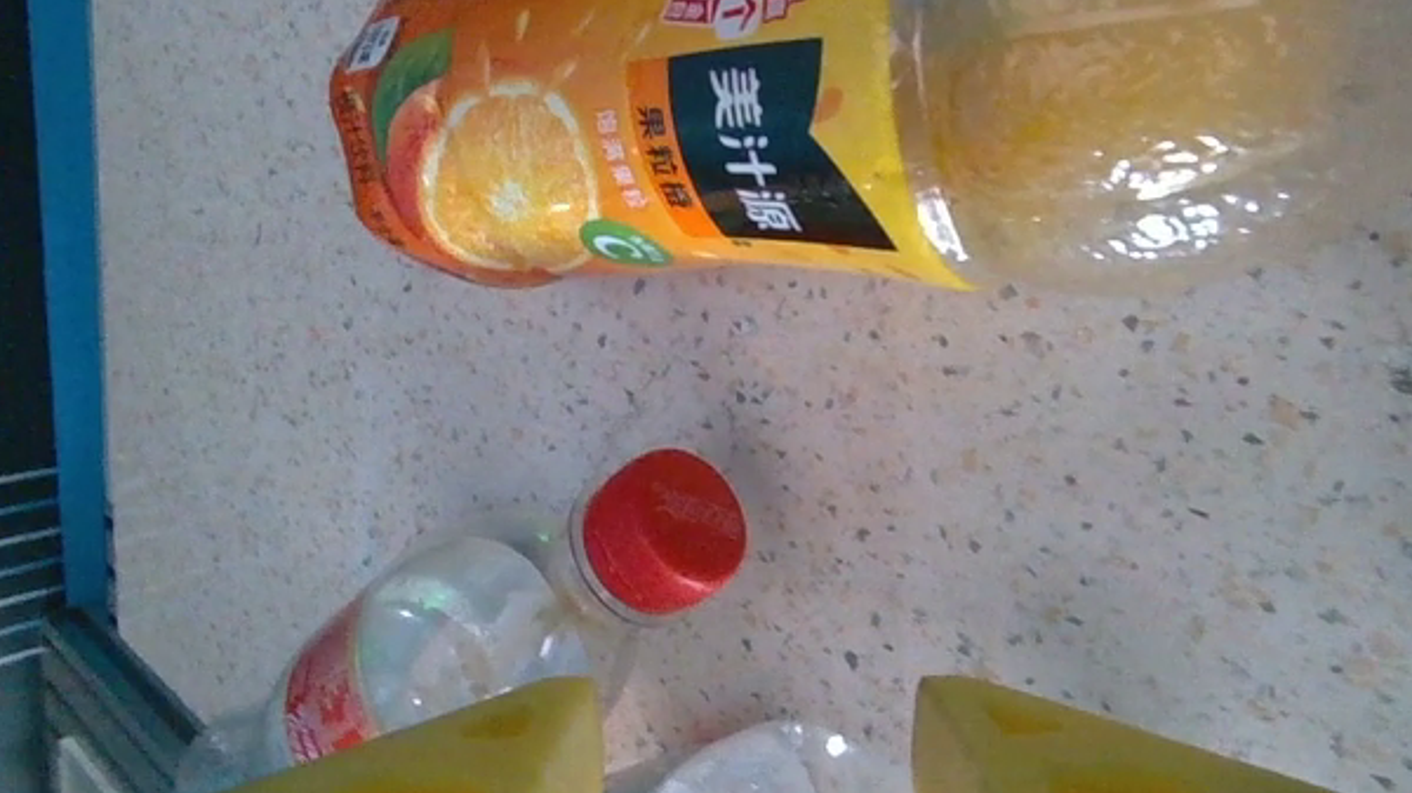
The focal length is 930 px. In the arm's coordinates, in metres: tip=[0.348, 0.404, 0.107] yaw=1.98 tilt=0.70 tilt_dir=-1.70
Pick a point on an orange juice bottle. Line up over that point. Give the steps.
Orange juice bottle: at (1081, 48)
Going straight down, the gripper lands at: (1051, 518)
Gap right in the image ≈ 0.019 m
Gap up in the image ≈ 0.070 m
Image right, in the arm's axes = (cos(yaw), sin(yaw)) = (cos(1.98), sin(1.98)) = (-0.398, 0.917)
Image up, in the arm's axes = (-sin(yaw), cos(yaw)) = (-0.917, -0.398)
Move = gap right × image right + gap up × image up = 0.019 × (-0.398, 0.917) + 0.070 × (-0.917, -0.398) = (-0.072, -0.010) m
New position = tip + move = (0.348, 0.404) + (-0.072, -0.010) = (0.276, 0.394) m
Length of the move = √((-0.072)² + (-0.010)²) = 0.073 m
Lined up to begin with (within 0.02 m)? 0.073 ≥ 0.02, so no
